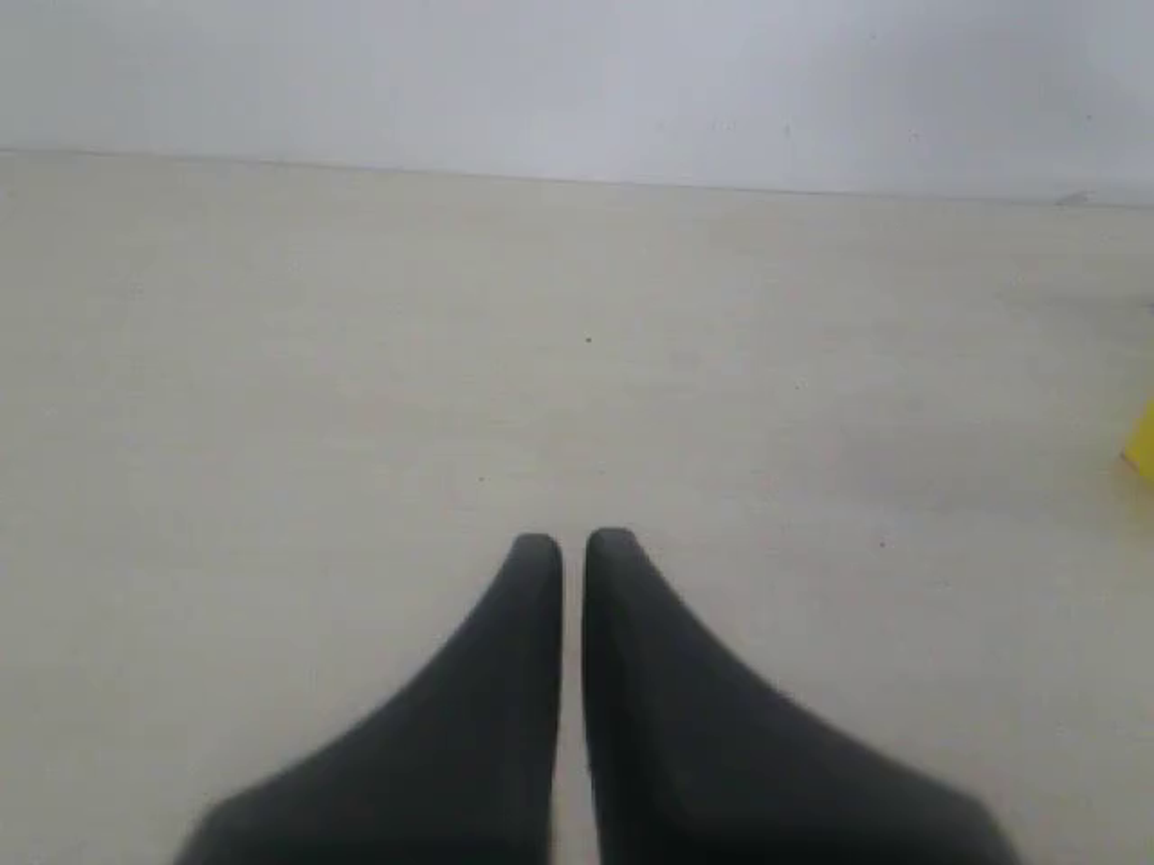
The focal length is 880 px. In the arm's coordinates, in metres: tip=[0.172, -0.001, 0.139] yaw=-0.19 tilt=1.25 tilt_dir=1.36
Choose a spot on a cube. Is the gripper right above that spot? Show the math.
Cube: at (1140, 438)
Going straight down, the gripper lands: below the picture
Offset right in the picture ≈ 0.276 m
Offset up in the picture ≈ 0.243 m
Picture right, in the arm's axes = (cos(yaw), sin(yaw)) = (cos(-0.19), sin(-0.19)) = (0.982, -0.189)
Picture up, in the arm's axes = (-sin(yaw), cos(yaw)) = (0.189, 0.982)
Move = offset right * picture right + offset up * picture up = 0.276 * (0.982, -0.189) + 0.243 * (0.189, 0.982) = (0.317, 0.186) m
Target = tip + move = (0.172, -0.001) + (0.317, 0.186) = (0.489, 0.185) m
Distance to move = sqrt(0.317^2 + 0.186^2) = 0.368 m
Lined up (within 0.02 m)? 0.368 >= 0.02, so no
